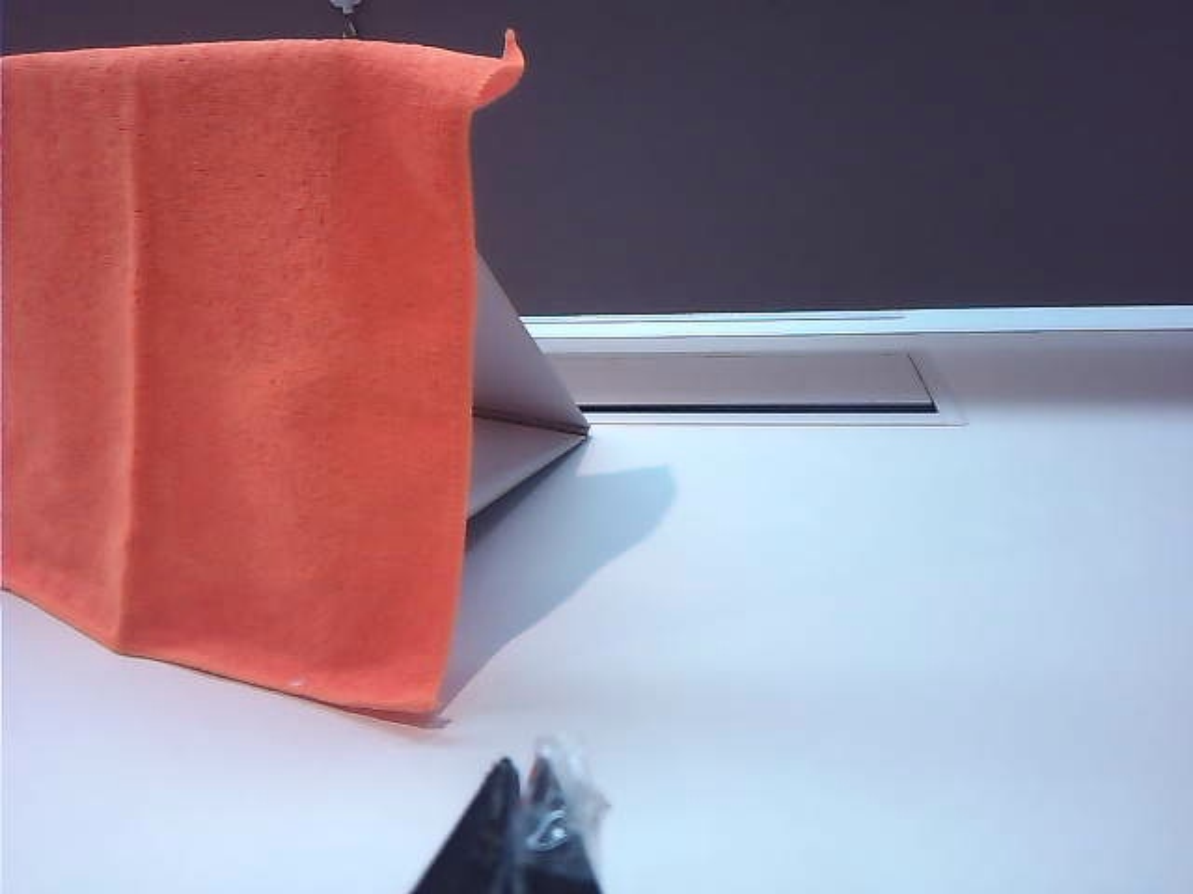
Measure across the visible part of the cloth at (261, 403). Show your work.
Physical span ≈ 23.8 cm
Endpoints: (261, 41), (261, 684)
Apparent span = 684 − 41 = 643 px
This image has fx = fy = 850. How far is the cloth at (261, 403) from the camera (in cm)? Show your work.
Distance from the camera = focal length × physical span ÷ apparent span = 850 × 23.8 ÷ 643 = 31.5 cm
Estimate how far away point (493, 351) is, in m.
0.426
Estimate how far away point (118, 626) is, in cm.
35.7
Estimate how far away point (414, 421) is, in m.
0.303
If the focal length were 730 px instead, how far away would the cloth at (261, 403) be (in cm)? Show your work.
Distance from the camera = focal length × physical span ÷ apparent span = 730 × 23.8 ÷ 643 = 27.0 cm
